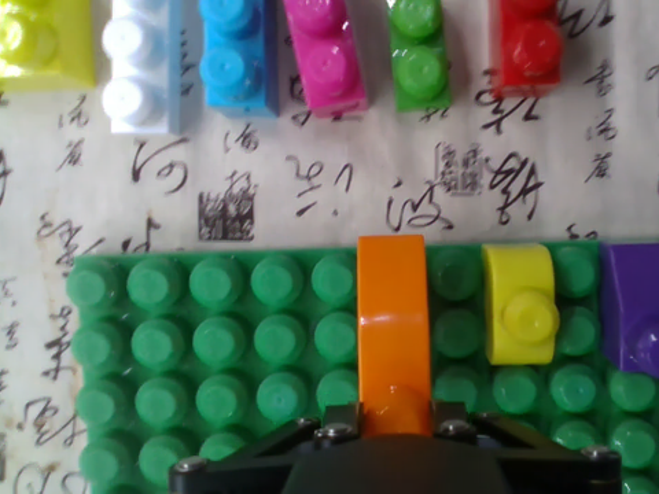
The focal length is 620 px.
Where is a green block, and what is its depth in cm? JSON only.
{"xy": [419, 55], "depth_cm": 32.6}
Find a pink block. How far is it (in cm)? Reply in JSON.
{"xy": [324, 47], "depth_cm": 30.5}
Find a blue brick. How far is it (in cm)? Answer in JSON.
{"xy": [239, 62], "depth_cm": 30.4}
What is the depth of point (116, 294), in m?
0.330
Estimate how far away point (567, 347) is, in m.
0.335
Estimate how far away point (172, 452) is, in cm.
32.8
